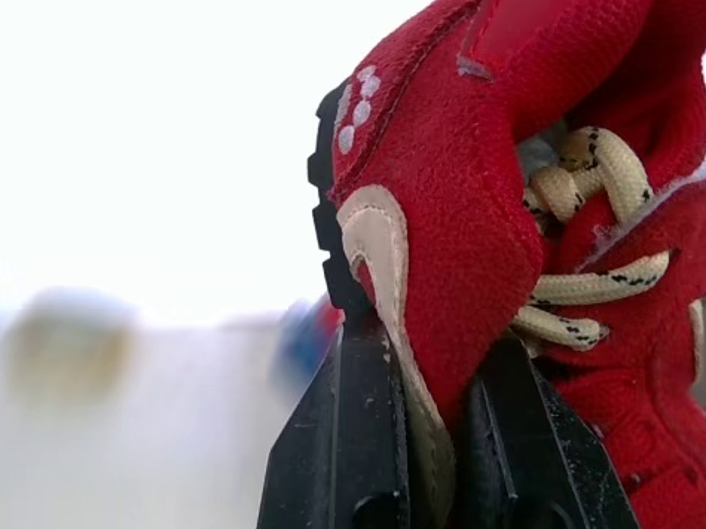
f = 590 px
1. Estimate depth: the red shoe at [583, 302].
7.9 centimeters
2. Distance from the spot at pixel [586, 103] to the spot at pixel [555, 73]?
1.9 centimeters
